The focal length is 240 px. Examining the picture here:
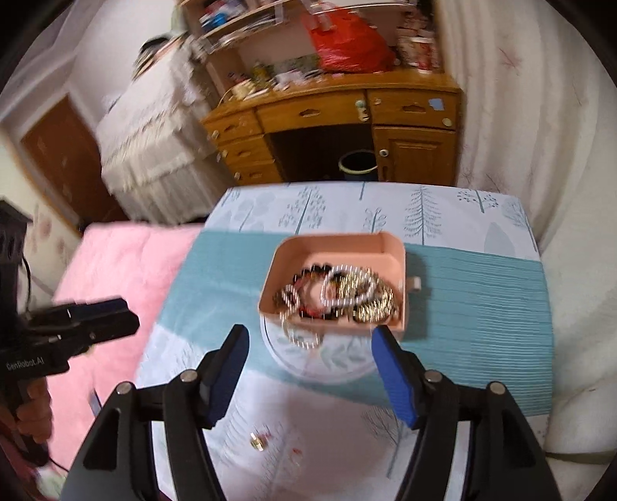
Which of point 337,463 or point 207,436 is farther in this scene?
point 207,436

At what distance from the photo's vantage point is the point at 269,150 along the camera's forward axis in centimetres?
108.8

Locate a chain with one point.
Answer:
(300,335)

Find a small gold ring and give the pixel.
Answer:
(257,442)

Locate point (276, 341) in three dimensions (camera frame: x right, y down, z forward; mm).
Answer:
(-42, 121, 298)

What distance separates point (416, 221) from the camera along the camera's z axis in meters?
0.351

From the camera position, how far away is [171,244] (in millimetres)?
727

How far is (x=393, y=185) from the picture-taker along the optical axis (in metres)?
0.413

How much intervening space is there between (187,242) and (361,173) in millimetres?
863

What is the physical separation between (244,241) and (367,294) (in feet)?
0.853

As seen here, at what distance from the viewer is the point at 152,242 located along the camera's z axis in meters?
0.782

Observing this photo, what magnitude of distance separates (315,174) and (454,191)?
1.204m

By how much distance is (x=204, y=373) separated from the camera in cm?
7.6

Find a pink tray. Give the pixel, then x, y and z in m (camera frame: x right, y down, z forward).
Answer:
(340, 247), at (0.046, -0.004, 0.339)

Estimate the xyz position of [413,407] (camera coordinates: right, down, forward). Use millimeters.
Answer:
(35, 52, 60)

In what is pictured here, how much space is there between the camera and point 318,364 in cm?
26.4

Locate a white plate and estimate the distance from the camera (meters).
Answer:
(329, 364), 0.261 meters

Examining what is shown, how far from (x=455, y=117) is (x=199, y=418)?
97.8 cm

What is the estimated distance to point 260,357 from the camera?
0.289m

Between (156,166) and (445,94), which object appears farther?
(156,166)

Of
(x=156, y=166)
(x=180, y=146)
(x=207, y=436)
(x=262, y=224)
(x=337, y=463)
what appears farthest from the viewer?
(x=156, y=166)
